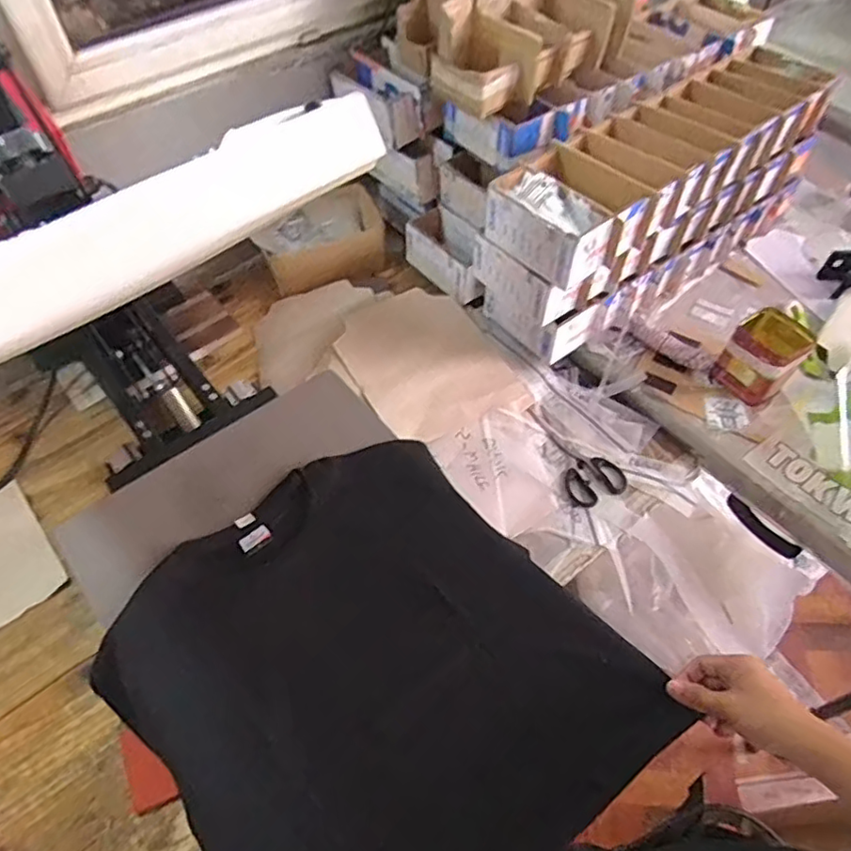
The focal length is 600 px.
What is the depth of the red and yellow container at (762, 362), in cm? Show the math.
Edge pixels: (798, 308), (726, 391)
Actual span ~ 16.0 cm
Span in the image = sqrt((798 - 726)**2 + (391 - 308)**2) = 110 px
Depth = focal length * actual span / span in the image = 600 * 16.0 / 110 = 87.3 cm
